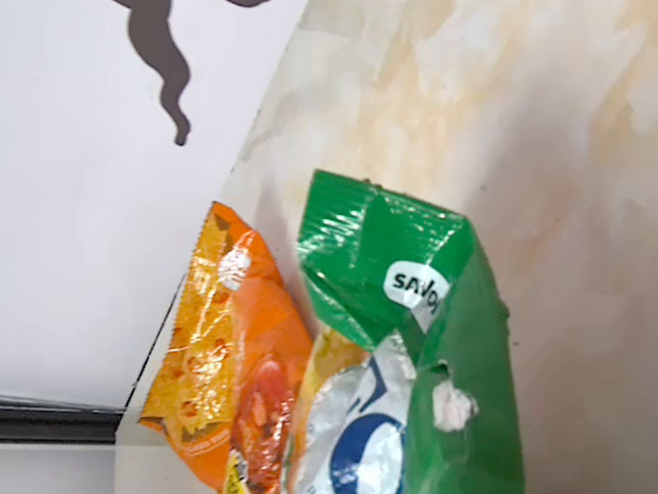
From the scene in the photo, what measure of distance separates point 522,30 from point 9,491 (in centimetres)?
78.8

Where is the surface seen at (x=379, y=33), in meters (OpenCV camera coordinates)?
(0.023, -0.076, 0.272)

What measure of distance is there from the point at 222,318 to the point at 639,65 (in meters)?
0.236

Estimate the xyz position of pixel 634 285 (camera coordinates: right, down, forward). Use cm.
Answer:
(6.4, 0.7, 12.9)

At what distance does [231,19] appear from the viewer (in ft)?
1.404

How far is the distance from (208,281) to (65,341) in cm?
42.4

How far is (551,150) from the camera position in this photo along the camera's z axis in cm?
16.2

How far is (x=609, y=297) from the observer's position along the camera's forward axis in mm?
135

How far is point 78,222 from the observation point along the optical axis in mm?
573

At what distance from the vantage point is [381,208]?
13.6 cm

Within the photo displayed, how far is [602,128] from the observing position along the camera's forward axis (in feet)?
0.479

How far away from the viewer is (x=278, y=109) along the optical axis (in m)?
0.382

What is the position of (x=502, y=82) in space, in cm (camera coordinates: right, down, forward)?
(4.9, -4.2, 18.6)

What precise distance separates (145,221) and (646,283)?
0.490 metres

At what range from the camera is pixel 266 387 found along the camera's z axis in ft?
0.893

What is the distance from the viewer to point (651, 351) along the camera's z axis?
0.400ft
